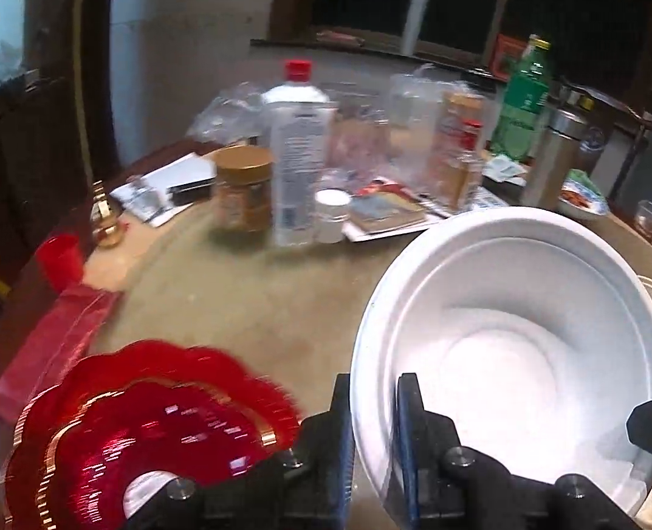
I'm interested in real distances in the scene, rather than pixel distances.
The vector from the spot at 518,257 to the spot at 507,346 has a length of 3.8 cm.
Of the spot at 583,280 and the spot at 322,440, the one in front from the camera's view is the spot at 322,440.
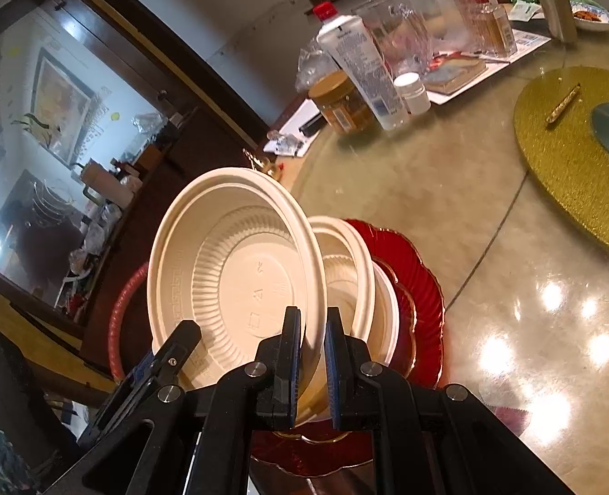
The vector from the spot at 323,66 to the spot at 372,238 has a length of 55.6 cm.
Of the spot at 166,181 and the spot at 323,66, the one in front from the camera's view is the spot at 323,66.
